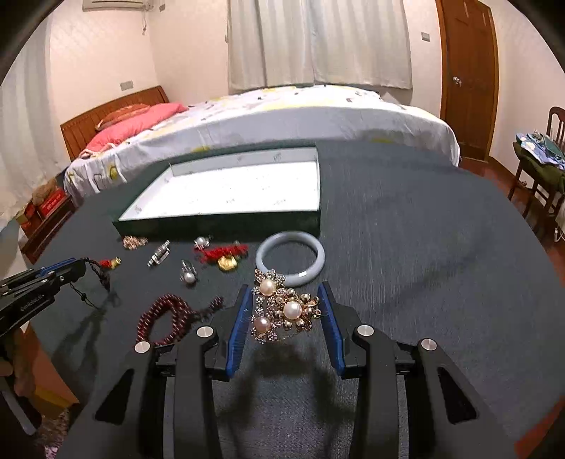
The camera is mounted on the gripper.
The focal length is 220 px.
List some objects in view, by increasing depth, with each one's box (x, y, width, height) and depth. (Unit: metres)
1. red cord bracelet: [136, 294, 88, 52]; 0.168 m
2. pale jade bangle: [256, 231, 69, 56]; 0.191 m
3. red cord bracelet: [195, 244, 53, 19]; 0.223 m
4. silver hair clip: [147, 240, 23, 27]; 0.244 m
5. gold chain jewelry: [123, 236, 25, 14]; 0.267 m
6. bed: [61, 85, 398, 118]; 0.560 m
7. pink pillow: [79, 103, 109, 56]; 0.903 m

